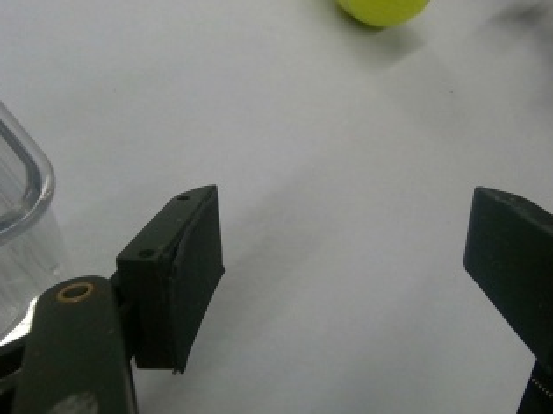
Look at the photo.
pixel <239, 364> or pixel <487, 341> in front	pixel <239, 364>
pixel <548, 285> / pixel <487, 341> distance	10.5 centimeters
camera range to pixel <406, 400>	13.8 centimeters
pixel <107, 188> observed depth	14.2 centimeters
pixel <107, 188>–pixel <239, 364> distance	7.8 centimeters
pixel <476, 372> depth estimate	15.1 centimeters
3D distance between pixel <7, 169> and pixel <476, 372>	19.2 centimeters
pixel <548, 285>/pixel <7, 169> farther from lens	pixel <7, 169>
